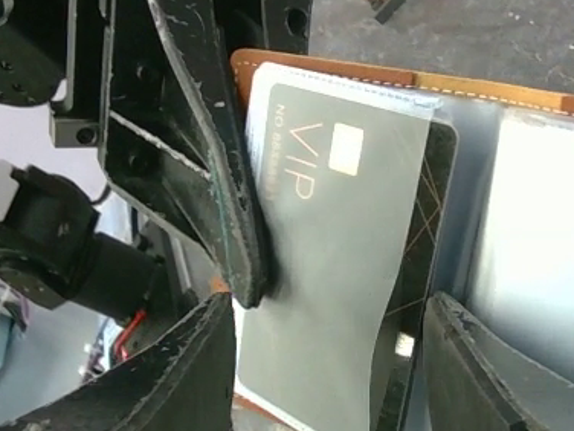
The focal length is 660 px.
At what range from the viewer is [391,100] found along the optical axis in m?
0.142

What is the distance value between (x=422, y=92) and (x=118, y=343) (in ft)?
1.586

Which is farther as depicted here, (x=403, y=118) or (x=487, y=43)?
(x=487, y=43)

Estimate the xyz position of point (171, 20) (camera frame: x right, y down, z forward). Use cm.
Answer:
(-3.0, -5.2, 17.9)

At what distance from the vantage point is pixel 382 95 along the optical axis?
0.144 metres

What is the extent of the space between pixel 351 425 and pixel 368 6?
42.5 centimetres

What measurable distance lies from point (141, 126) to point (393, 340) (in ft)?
0.351

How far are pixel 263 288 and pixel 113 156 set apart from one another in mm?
74

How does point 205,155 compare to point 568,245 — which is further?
point 205,155

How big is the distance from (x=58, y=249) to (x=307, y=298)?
38.7 centimetres

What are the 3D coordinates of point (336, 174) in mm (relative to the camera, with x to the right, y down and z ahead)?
(12, -9, 154)

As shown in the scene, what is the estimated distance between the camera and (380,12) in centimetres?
48.3

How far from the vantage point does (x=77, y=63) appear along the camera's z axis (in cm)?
21.5

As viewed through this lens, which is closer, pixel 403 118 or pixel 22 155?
pixel 403 118

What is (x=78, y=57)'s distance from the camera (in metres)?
0.215

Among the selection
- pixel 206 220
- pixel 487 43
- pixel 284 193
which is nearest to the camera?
pixel 284 193

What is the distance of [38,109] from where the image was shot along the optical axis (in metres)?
0.801

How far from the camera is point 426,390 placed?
0.143 meters

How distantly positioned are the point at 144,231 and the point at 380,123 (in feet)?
1.747

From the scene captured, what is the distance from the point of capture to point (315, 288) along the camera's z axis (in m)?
0.161

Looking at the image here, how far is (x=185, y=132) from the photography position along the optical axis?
0.199 meters

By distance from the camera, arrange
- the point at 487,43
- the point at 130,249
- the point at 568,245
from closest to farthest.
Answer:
the point at 568,245, the point at 487,43, the point at 130,249

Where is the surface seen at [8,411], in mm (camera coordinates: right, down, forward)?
(-309, 219, 753)
